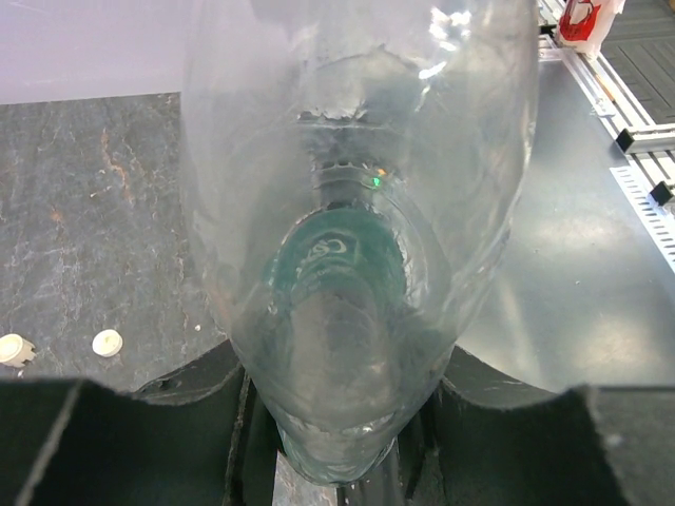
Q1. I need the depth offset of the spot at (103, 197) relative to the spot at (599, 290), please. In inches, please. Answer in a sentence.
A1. The spot at (103, 197) is farther by 3.2 inches.

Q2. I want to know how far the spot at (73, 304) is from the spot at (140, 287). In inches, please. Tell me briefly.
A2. Roughly 3.3 inches in a straight line.

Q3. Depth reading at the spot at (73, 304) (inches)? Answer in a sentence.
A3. The camera is 20.4 inches from the spot at (73, 304).

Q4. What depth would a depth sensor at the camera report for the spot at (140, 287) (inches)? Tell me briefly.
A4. Around 20.9 inches.

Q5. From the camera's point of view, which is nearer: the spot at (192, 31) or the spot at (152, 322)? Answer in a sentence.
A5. It's the spot at (152, 322).

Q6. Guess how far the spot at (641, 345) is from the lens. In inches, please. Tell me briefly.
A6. About 19.3 inches from the camera.

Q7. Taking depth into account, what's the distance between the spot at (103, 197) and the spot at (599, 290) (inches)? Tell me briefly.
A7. Roughly 27.7 inches.

